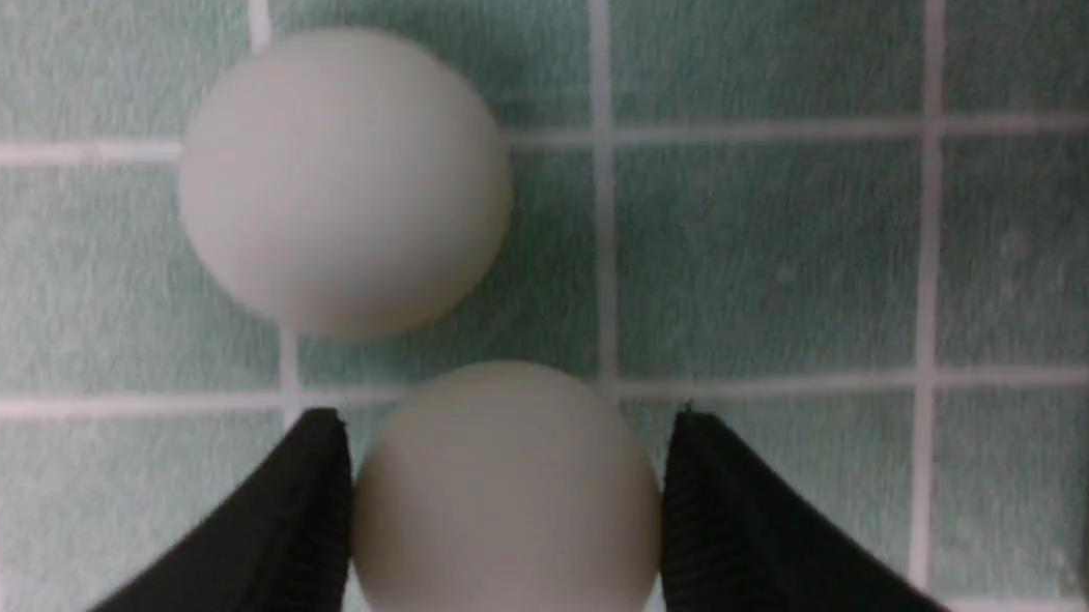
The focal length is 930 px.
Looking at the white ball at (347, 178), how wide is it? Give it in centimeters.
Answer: 4.1 centimeters
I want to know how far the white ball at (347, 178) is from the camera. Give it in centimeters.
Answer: 11.0 centimeters
